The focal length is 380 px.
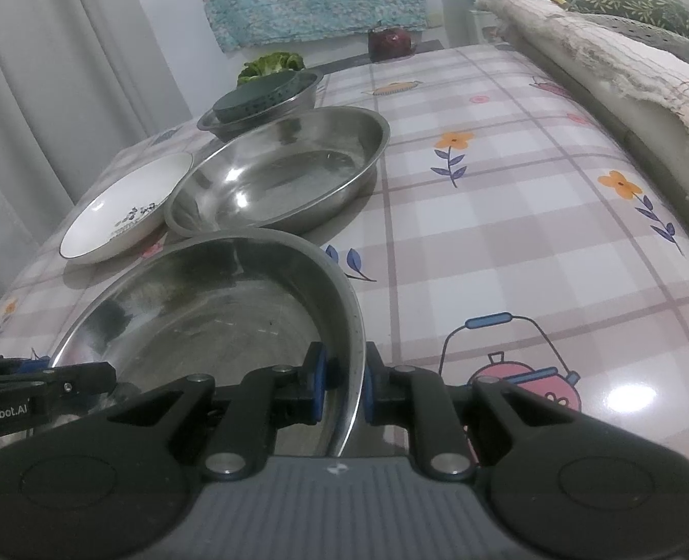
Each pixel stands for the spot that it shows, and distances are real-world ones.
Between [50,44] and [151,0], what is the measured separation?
560 mm

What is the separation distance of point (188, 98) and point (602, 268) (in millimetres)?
2007

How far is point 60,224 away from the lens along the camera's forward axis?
51.2 cm

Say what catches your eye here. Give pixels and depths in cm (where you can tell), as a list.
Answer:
- steel plate (210, 323): 20.0 cm
- curtain (26, 77)
- steel bowl (279, 110): 38.2 cm
- white plate (128, 210): 39.9 cm

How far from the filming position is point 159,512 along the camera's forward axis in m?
0.04

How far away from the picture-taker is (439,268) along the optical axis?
209 millimetres

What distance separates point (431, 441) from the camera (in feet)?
0.21

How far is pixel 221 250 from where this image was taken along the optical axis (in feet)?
0.67

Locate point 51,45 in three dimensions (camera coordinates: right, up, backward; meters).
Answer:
(-1.293, 1.019, -1.064)

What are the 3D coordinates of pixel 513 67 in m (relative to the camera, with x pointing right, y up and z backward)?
(0.228, 0.281, -0.417)

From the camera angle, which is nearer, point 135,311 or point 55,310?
point 135,311

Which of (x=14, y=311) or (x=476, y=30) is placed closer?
(x=14, y=311)

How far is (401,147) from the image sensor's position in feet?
1.06

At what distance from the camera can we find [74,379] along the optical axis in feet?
0.48

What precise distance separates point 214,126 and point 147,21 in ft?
5.21

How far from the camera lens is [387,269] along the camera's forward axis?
0.722ft

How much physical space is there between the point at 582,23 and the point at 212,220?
516 millimetres

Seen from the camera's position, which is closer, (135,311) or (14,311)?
(135,311)
